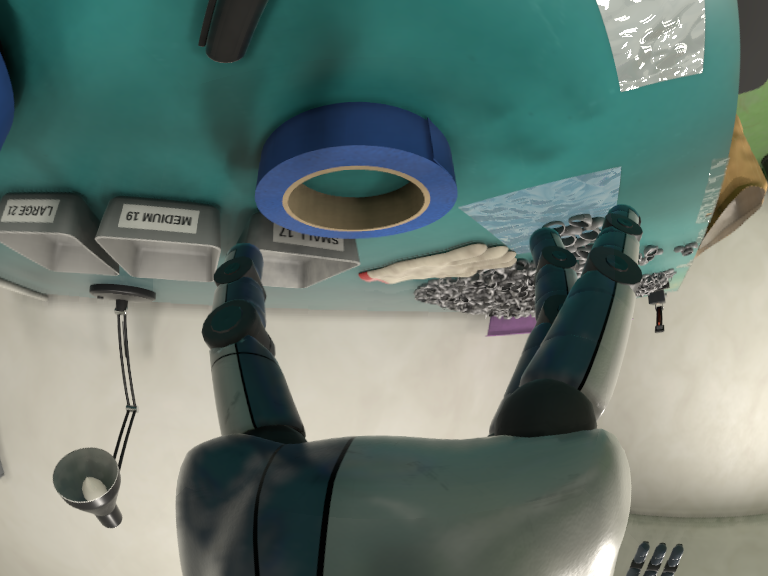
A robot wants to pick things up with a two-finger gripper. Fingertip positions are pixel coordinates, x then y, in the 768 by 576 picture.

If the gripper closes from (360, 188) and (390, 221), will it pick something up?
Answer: Yes

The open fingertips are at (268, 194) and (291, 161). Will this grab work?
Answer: No

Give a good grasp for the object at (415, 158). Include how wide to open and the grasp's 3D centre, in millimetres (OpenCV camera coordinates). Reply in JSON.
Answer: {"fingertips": [[384, 176], [456, 94]], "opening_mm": 73, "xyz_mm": [15, -71, 130]}

